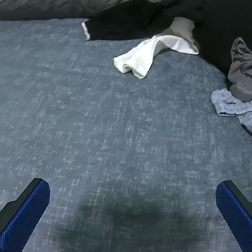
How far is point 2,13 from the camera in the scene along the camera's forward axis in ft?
1.309

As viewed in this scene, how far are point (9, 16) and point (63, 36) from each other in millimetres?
189

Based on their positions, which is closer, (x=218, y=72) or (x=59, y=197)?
(x=59, y=197)

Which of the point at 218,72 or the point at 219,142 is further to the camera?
the point at 218,72

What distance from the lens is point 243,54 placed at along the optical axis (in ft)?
1.229

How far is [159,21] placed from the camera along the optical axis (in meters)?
0.395

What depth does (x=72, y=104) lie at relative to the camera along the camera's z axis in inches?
12.41

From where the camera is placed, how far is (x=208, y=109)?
0.354 meters

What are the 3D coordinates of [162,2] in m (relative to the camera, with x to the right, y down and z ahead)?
(0.076, -0.264, 0.368)

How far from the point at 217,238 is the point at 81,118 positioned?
0.265m

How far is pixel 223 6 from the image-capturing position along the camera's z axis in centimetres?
36.1

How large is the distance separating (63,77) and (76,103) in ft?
0.216

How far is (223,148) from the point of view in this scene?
309mm

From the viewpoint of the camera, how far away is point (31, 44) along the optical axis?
0.385 meters

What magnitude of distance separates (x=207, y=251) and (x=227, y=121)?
23.5cm

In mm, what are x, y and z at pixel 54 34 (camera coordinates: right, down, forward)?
(-167, -208, 409)

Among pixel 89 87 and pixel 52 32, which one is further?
pixel 52 32
